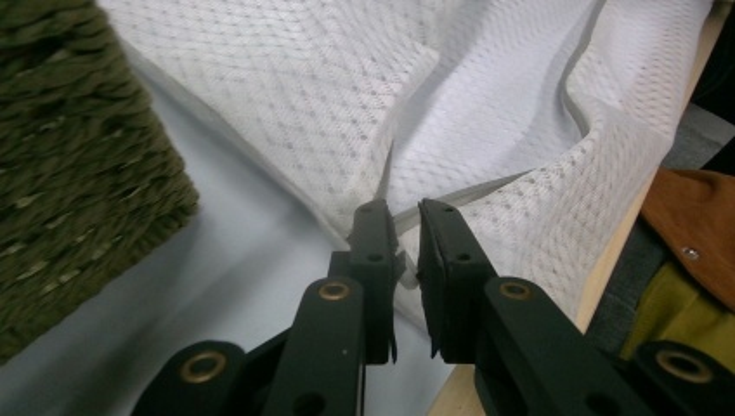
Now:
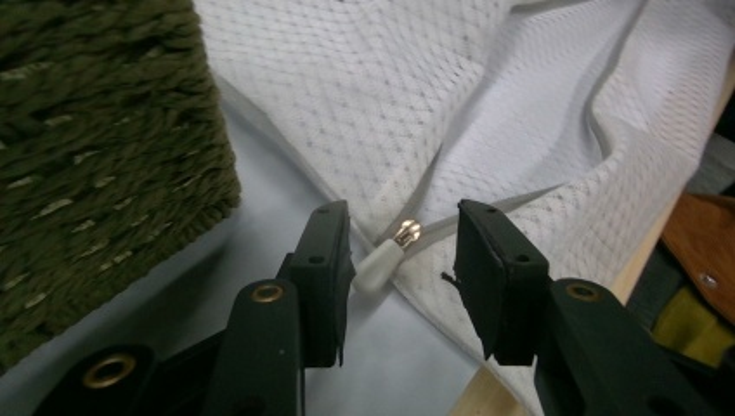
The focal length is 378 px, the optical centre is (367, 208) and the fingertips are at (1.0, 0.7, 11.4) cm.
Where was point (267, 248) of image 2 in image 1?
[231, 255]
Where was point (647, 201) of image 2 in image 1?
[625, 180]
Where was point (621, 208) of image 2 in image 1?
[599, 189]
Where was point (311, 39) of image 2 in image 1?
[264, 29]
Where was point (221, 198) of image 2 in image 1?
[174, 207]
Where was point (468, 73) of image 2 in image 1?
[425, 58]
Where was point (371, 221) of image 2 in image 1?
[342, 216]
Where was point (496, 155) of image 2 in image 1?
[467, 142]
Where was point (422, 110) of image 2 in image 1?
[384, 94]
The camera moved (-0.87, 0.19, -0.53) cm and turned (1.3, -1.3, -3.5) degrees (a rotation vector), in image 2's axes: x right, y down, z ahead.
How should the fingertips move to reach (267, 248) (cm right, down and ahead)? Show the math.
Match in image 1: (231, 255)
Lens distortion: small
With the camera's turn undone = (231, 255) rotated by (-1.3, 1.3, 3.5) degrees = (237, 255)
Shift in x = 237 - 267 = -30 px
Pixels from centre = 237 - 367 = -130 px
Depth = (focal length * move right - pixels from centre * move ahead) / shift = (378 * (-0.87) - (-130) * (-0.53)) / (-30) = (-328.86 - 68.9) / (-30) = -397.76 / (-30) = 13.3 cm
Right of the camera = (x - centre x) * depth / focal length = (267 - 367) * 13.3 / 378 = -3.5 cm
Down from the camera = (y - centre y) * depth / focal length = (248 - 208) * 13.3 / 378 = 1.4 cm
Offset = (right, down, depth) - fingertips = (-3.5, 1.4, 13.3) - (1.0, 0.7, 11.4) = (-4.5, 0.7, 1.9) cm
Between the fingers? no
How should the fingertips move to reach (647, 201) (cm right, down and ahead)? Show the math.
Match in image 1: (625, 180)
Lens distortion: small
With the camera's turn undone = (625, 180) rotated by (-1.3, 1.3, 3.5) degrees = (639, 205)
Shift in x = 639 - 647 = -8 px, too small to triangulate
Estimated depth: about 17.3 cm
Right of the camera: about 13.0 cm
Down from the camera: about -0.3 cm
Offset = (right, down, depth) - fingertips = (13.0, -0.3, 17.3) - (1.0, 0.7, 11.4) = (12.0, -1.0, 5.9) cm
Between the fingers? no
